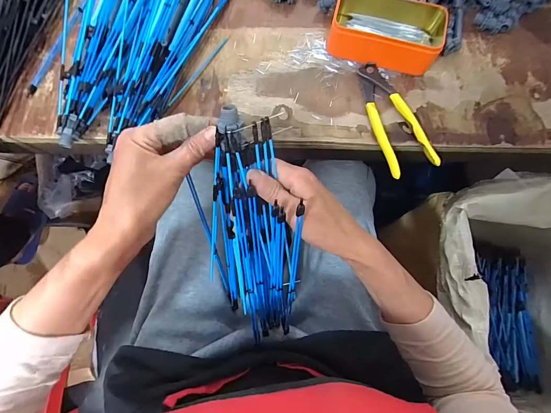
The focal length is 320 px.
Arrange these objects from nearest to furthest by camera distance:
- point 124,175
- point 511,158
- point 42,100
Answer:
point 124,175, point 42,100, point 511,158

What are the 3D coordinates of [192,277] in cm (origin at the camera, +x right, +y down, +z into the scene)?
(-11.7, 9.9, 44.2)

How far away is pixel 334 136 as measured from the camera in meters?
0.408

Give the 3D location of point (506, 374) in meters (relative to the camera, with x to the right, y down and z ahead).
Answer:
(0.487, 0.354, 0.666)

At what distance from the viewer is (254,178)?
290 mm

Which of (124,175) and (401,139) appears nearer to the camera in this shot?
(124,175)

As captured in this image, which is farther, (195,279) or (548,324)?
(548,324)

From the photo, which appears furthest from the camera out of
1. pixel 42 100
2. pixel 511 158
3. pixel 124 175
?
pixel 511 158

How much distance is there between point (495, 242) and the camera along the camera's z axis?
0.737 meters

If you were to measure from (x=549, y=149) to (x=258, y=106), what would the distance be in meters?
0.372

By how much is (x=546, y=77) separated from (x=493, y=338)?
0.524m

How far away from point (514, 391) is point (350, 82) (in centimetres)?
72.0

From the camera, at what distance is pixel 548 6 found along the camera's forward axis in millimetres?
455

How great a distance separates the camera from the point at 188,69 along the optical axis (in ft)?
1.398

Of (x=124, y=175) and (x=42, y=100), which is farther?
(x=42, y=100)

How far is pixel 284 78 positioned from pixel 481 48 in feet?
0.928

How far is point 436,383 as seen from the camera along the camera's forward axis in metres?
0.351

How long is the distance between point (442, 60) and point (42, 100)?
1.764 ft

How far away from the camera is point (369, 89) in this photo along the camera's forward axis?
0.427 m

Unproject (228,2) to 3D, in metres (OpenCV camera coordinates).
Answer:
(-0.068, -0.295, 0.457)

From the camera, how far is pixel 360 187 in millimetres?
451

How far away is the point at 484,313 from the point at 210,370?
36.1cm

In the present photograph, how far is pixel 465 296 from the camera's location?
0.412 metres
